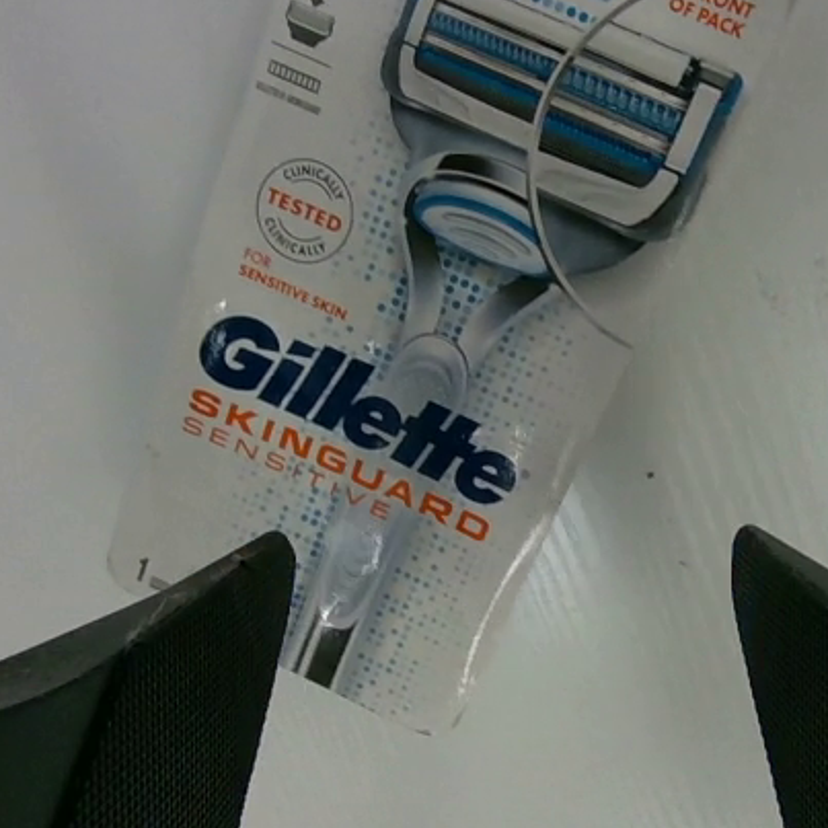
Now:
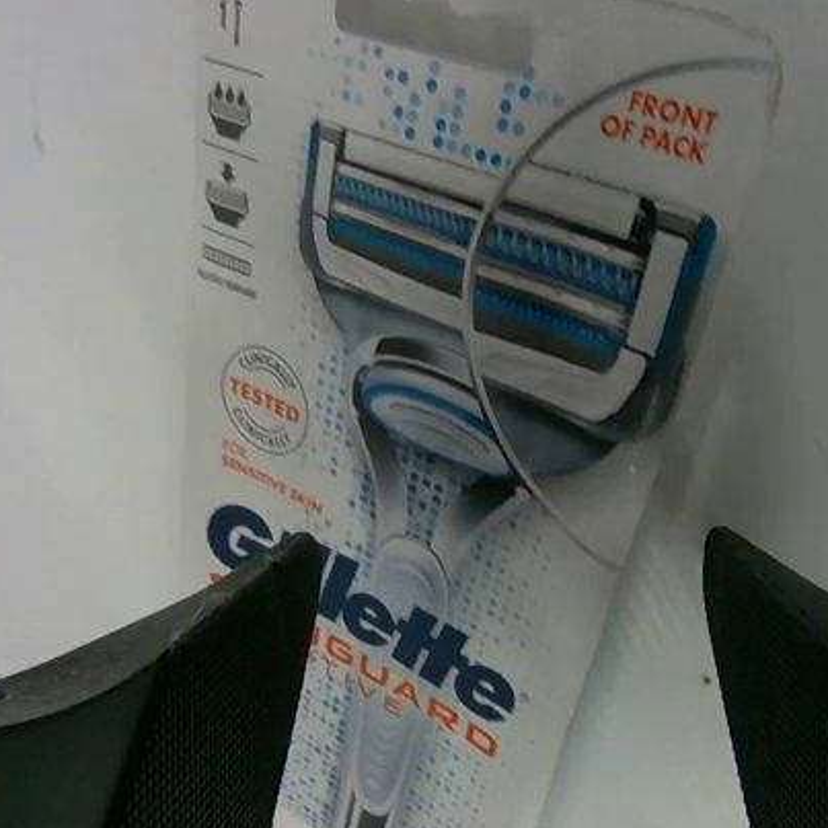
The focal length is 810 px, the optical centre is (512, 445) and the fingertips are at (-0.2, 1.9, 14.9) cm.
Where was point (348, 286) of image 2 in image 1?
[424, 107]
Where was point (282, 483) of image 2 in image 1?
[305, 292]
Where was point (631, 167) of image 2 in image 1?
[687, 35]
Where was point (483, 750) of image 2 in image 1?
[473, 536]
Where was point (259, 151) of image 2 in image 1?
out of view
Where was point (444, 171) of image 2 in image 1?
[537, 20]
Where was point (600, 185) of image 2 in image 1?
[662, 46]
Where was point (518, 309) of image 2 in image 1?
[580, 134]
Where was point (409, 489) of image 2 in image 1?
[446, 290]
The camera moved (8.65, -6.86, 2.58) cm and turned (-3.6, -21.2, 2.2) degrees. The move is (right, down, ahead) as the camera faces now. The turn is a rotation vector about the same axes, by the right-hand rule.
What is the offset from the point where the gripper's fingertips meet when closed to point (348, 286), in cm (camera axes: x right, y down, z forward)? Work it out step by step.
In image 1: (424, 107)
Lens distortion: small
Corrected for the turn = (424, 107) rotated by (3.6, 21.2, -2.2) degrees = (716, 33)
Disparity in x = 716 − 348 = 368 px
Pixels from centre = 716 − 512 = 204 px
Depth = (focal length × move right − pixels from centre × move ahead) ÷ disparity = (810 × 8.65 − 204 × 2.58) ÷ 368 = (7006.5 − 526.32) ÷ 368 = 6480.18 ÷ 368 = 17.6 cm
Right of the camera = (x − centre x) × depth ÷ focal length = (348 − 512) × 17.6 ÷ 810 = -3.6 cm
Down from the camera = (y − centre y) × depth ÷ focal length = (286 − 445) × 17.6 ÷ 810 = -3.5 cm
From the fingertips = (right, down, depth) − fingertips = (-3.6, -3.5, 17.6) − (-0.2, 1.9, 14.9) = (-3.4, -5.4, 2.7) cm
If I closed now, would that point be between the fingertips? no
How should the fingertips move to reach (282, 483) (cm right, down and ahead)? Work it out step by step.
In image 1: (305, 292)
Lens distortion: small
Corrected for the turn = (305, 292) rotated by (3.6, 21.2, -2.2) degrees = (602, 245)
Disparity in x = 602 − 282 = 320 px
Pixels from centre = 602 − 512 = 90 px
Depth = (focal length × move right − pixels from centre × move ahead) ÷ disparity = (810 × 8.65 − 90 × 2.58) ÷ 320 = (7006.5 − 232.2) ÷ 320 = 6774.3 ÷ 320 = 21.2 cm
Right of the camera = (x − centre x) × depth ÷ focal length = (282 − 512) × 21.2 ÷ 810 = -6.0 cm
Down from the camera = (y − centre y) × depth ÷ focal length = (483 − 445) × 21.2 ÷ 810 = 1.0 cm
From the fingertips = (right, down, depth) − fingertips = (-6.0, 1.0, 21.2) − (-0.2, 1.9, 14.9) = (-5.8, -0.9, 6.3) cm
If I closed now, would that point be between the fingertips? no
